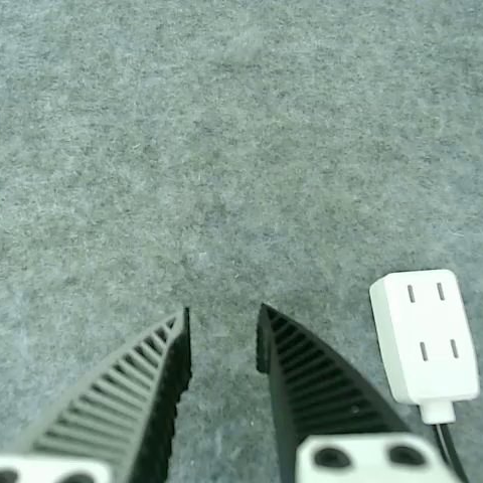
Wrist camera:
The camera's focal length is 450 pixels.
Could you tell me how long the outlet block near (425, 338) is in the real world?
5.7 cm
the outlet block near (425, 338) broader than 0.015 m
yes
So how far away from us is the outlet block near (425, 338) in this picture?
17.0 cm
